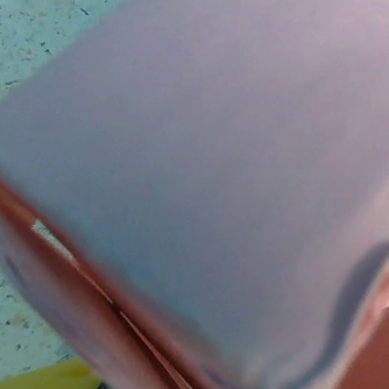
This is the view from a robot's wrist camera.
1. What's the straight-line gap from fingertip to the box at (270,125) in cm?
7.0 cm.
